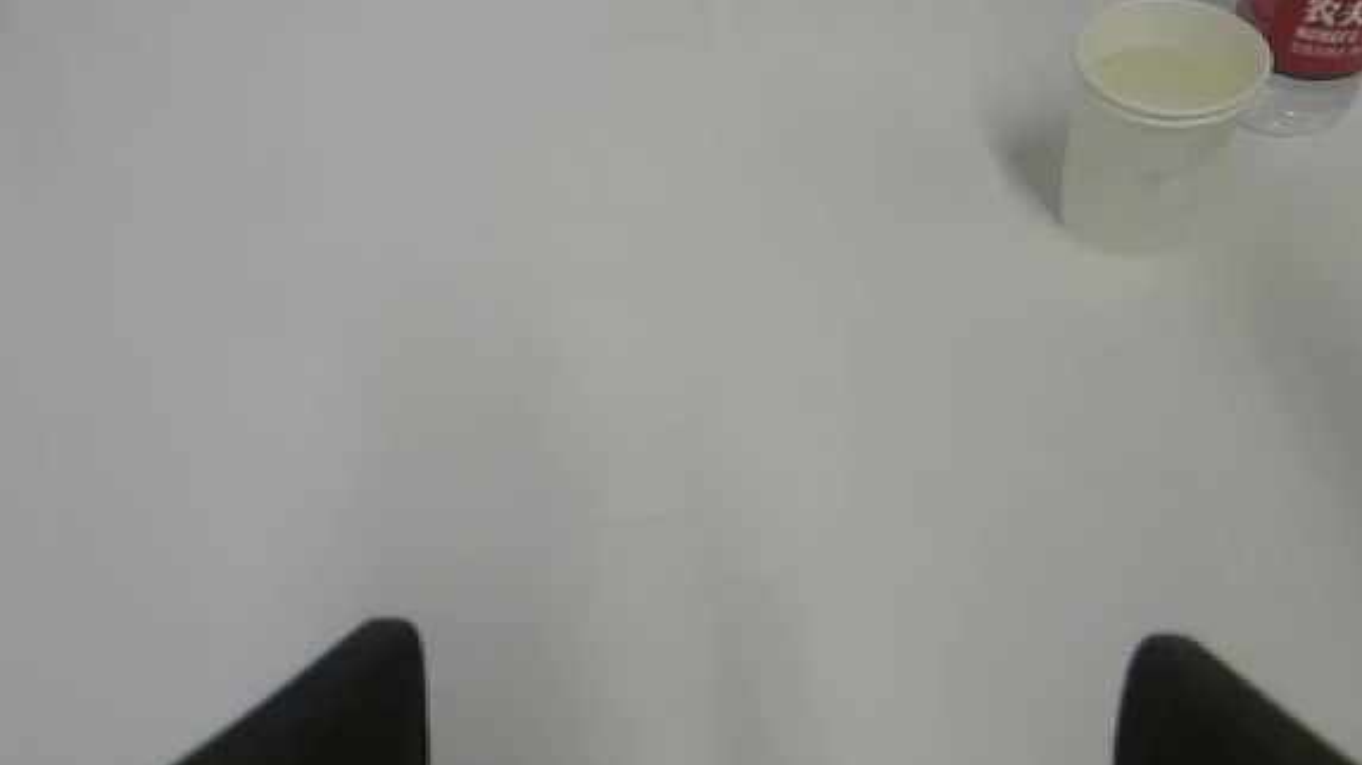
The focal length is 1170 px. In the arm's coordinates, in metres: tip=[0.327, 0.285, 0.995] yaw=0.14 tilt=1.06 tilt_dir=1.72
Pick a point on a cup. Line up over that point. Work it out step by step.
Cup: pixel (1161, 124)
Going straight down, the gripper lands: below the picture
Offset right in the picture ~ 0.133 m
Offset up in the picture ~ 0.280 m
Picture right, in the arm's axes = (cos(yaw), sin(yaw)) = (cos(0.14), sin(0.14)) = (0.990, 0.140)
Picture up, in the arm's axes = (-sin(yaw), cos(yaw)) = (-0.140, 0.990)
Move = offset right * picture right + offset up * picture up = 0.133 * (0.990, 0.140) + 0.280 * (-0.140, 0.990) = (0.092, 0.296) m
New position = tip + move = (0.327, 0.285) + (0.092, 0.296) = (0.419, 0.581) m
Length of the move = sqrt(0.092**2 + 0.296**2) = 0.310 m
Lined up to begin with (within 0.02 m)? 0.310 >= 0.02, so no
